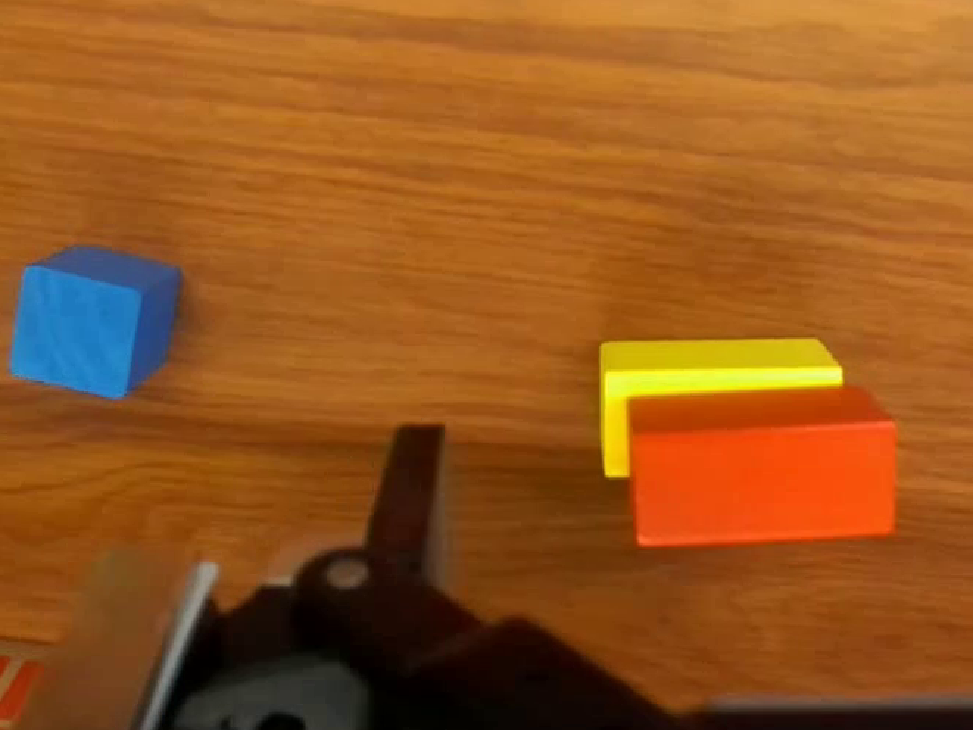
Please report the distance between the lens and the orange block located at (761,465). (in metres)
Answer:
0.262 metres
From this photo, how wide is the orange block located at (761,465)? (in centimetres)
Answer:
3.7 centimetres
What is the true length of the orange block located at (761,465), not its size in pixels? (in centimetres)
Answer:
6.3 centimetres
